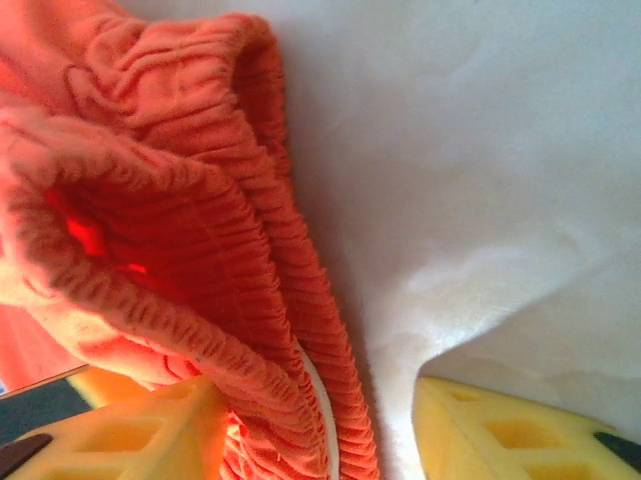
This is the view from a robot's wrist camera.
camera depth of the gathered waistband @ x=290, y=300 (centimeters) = 8.6
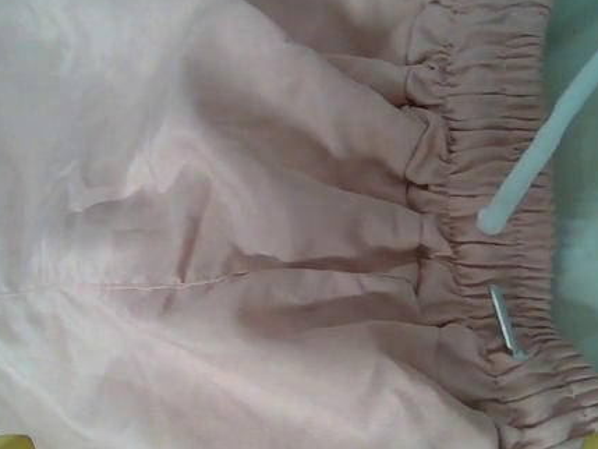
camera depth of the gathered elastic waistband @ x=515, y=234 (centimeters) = 16.8
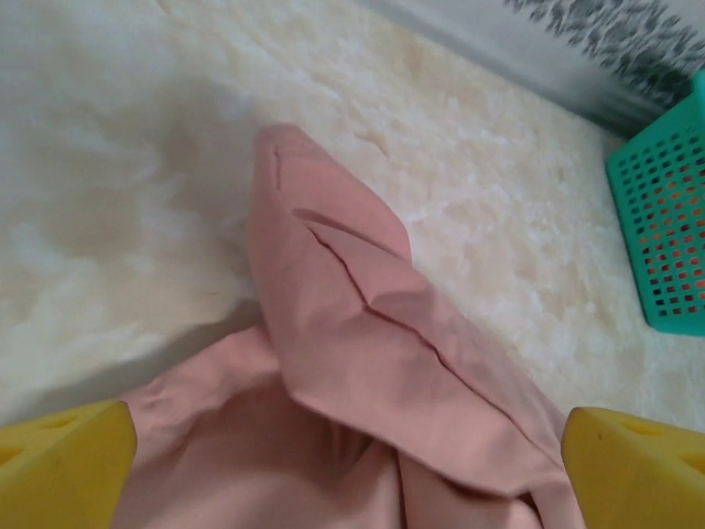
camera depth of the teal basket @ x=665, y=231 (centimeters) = 41.1
